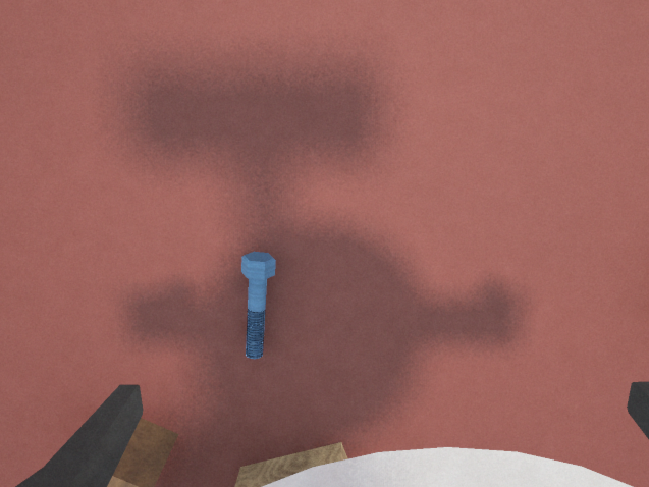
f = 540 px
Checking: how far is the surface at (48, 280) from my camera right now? Depth: 24.5 centimetres.
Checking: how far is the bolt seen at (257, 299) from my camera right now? Depth: 23.1 centimetres.
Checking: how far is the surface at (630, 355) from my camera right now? Depth: 24.0 centimetres.
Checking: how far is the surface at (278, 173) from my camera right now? Depth: 22.2 centimetres.
